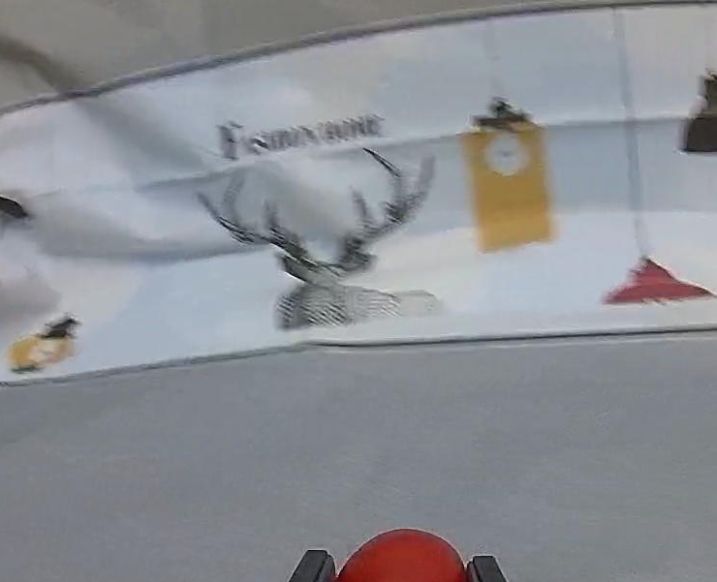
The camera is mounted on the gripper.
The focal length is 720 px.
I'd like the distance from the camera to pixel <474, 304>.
51.7cm
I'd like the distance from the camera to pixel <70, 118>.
58.8cm
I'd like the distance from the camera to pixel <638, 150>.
53.3cm
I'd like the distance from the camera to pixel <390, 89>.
55.5cm
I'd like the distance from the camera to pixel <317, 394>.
45.8cm
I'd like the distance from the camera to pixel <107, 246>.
61.9cm
